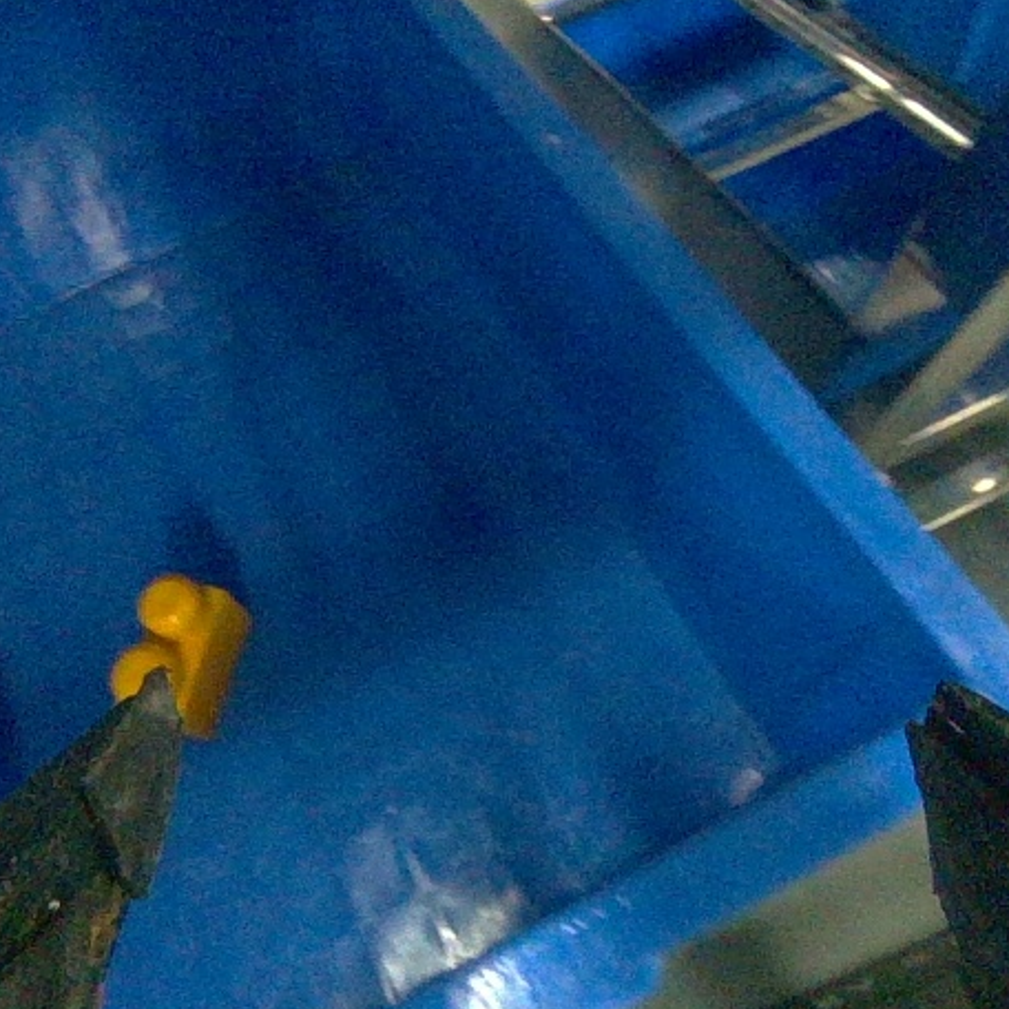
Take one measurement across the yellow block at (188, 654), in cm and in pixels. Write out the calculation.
Real span ≈ 4.4 cm
Edges: (142, 637), (233, 672)
Span in the image = √((233 - 142)² + (672 - 637)²) = 97 px
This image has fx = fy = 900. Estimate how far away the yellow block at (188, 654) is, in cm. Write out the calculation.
Depth = focal length · real span / span in the image = 900 · 4.4 / 97 = 40.8 cm
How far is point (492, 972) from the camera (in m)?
0.20
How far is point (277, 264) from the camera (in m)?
0.54
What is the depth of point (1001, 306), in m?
0.31
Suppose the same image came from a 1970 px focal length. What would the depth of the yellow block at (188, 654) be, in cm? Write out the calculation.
Depth = focal length · real span / span in the image = 1970 · 4.4 / 97 = 89.4 cm
